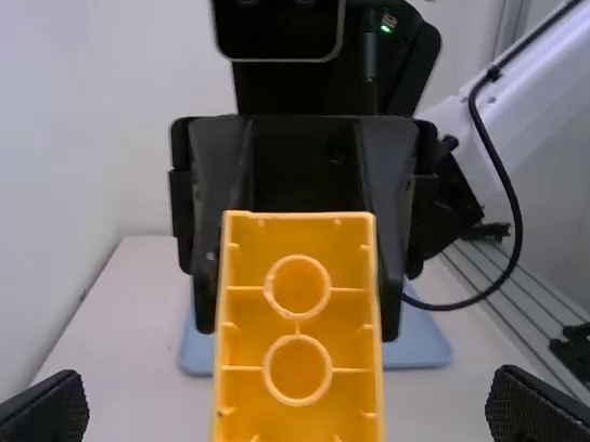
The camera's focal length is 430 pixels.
Prompt: How far from pixel <86, 102> is pixel <81, 418>? In millimetres, please. Digits only.
Response: 758

Prompt: the camera and pixel <254, 402> less than 190 millimeters apart? Yes or no?
Response: Yes

Prompt: depth of pixel <81, 418>
In millimetres, please. Digits only.
Response: 91

Prompt: What is the direct line distance between pixel <355, 140> and pixel <283, 150>? In millimetres, please. Digits only.
Response: 26

Prompt: What's the length of the vector from pixel <210, 78> to pixel <78, 170>? In millimetres, please. Digits only.
Response: 319

Prompt: How far back from the lens is pixel <210, 78>? In millimetres, please. Digits only.
Response: 854

Prompt: Which is at a greater distance from the camera, pixel <78, 170> or pixel <355, 140>?
Response: pixel <78, 170>

Prompt: For this image, determine the depth of pixel <86, 102>. In millimetres, please. Digits only.
Response: 732

